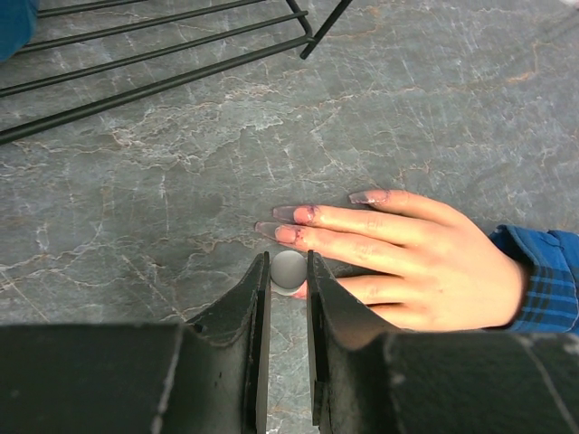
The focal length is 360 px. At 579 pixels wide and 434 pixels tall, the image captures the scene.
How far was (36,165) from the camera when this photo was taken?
0.504 ft

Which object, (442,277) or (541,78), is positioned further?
(541,78)

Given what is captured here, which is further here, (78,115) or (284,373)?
(284,373)

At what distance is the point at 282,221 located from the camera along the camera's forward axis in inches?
8.08

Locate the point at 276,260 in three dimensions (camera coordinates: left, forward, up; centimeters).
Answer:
(0.7, 13.7, -1.6)

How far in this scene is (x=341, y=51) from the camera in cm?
26.4

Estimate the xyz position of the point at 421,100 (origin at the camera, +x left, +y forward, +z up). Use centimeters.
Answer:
(-10.6, 29.7, 9.9)

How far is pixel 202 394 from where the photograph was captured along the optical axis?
0.044 m

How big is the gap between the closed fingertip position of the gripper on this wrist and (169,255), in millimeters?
64

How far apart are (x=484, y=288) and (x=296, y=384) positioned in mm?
129

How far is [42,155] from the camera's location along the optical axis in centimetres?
15.6

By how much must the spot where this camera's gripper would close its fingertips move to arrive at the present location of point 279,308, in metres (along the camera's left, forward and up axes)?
(0.007, 0.044, -0.031)

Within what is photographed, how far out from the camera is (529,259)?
0.234 m

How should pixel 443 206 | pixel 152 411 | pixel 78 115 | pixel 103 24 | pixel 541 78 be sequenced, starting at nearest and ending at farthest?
1. pixel 152 411
2. pixel 78 115
3. pixel 103 24
4. pixel 443 206
5. pixel 541 78

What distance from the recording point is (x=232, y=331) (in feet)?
0.249

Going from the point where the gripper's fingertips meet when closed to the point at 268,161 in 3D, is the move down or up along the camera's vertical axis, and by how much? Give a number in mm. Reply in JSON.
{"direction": "up", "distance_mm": 52}

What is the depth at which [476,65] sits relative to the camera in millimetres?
354

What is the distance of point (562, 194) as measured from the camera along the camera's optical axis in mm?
381

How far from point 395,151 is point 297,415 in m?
0.190

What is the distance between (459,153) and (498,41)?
0.185 meters

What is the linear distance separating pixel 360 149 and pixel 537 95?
298 millimetres

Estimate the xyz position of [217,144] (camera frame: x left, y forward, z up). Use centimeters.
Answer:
(4.3, 19.8, 4.1)

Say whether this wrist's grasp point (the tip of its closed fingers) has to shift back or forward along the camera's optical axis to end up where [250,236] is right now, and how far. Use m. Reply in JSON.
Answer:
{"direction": "forward", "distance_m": 0.045}

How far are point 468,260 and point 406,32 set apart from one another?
210 millimetres

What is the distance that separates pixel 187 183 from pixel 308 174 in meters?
0.076

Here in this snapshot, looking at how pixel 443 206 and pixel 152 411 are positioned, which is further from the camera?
pixel 443 206

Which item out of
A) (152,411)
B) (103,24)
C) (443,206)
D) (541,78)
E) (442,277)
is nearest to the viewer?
(152,411)
